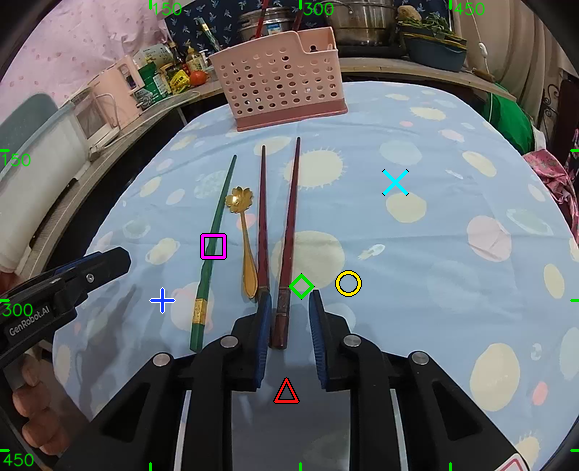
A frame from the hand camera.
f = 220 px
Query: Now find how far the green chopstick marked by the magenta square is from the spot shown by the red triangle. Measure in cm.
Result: 13
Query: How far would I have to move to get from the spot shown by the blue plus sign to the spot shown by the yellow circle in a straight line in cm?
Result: 15
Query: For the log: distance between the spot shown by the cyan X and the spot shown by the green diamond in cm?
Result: 13
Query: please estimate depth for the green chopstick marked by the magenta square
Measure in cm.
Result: 19
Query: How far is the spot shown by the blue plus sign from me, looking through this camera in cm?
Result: 17
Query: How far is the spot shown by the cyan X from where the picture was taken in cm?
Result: 18
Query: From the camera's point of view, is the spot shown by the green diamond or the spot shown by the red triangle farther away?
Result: spot shown by the green diamond
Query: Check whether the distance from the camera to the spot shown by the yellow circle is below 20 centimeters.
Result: yes
